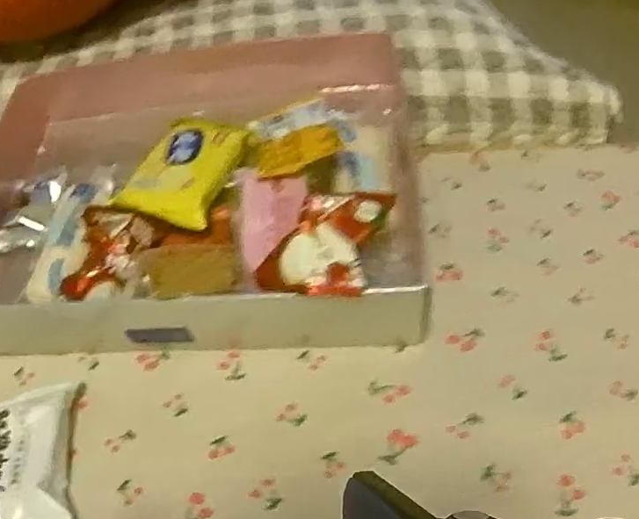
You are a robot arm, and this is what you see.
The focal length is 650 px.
Identify the one closer to the camera: the surface at (353, 250) or the surface at (3, 291).
=> The surface at (353, 250)
What is the depth value of the surface at (67, 42) in millimeters? Roughly is fine. Say it as you would aloud.
=> Four hundred eighty-one millimetres
how far away is the surface at (417, 222) from the camera in this shot
Use millimeters. Roughly is fine. Say it as you would aloud.
=> Three hundred seven millimetres
Please estimate how far the surface at (3, 291) lies from the surface at (403, 269). Use millimeters. Roughly is fine. Say it as you would aloud.
=> Two hundred twenty-five millimetres
what depth is the surface at (30, 343) at
Use millimeters. Roughly is fine. Say it as you would aloud.
=> Three hundred fifteen millimetres
How much distance lies between the surface at (299, 238) and the surface at (417, 222), point to point in millimeters? Roughly is fine. Say it as you would aloud.
=> Sixty-three millimetres
In this picture, how far from the camera is the surface at (299, 238) in millimeters? Roughly is fine. Say it as you would aloud.
=> Two hundred seventy-six millimetres
Depth to the surface at (403, 269), please. Use millimeters. Roughly is fine. Say it as you would aloud.
=> Three hundred twelve millimetres
